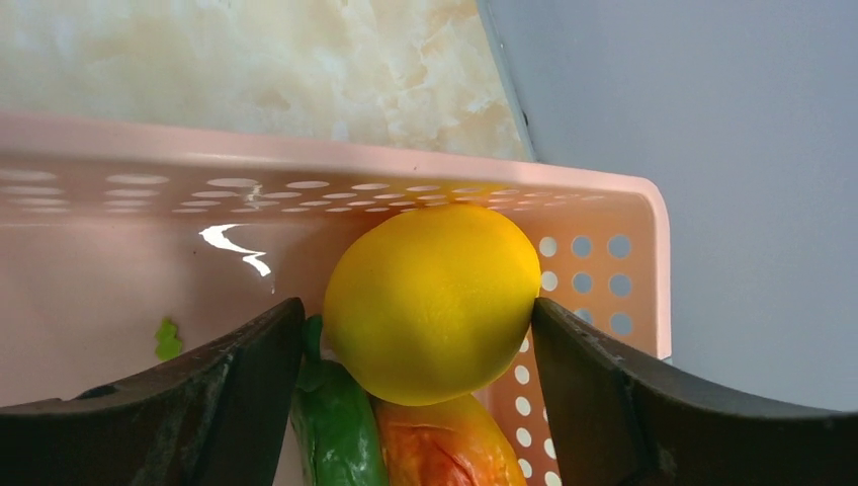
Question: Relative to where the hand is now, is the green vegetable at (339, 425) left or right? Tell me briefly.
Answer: For the green vegetable at (339, 425), it's left.

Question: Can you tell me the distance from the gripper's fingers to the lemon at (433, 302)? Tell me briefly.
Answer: 27 mm in a straight line.

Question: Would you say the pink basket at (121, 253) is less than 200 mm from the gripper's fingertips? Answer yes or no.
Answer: yes

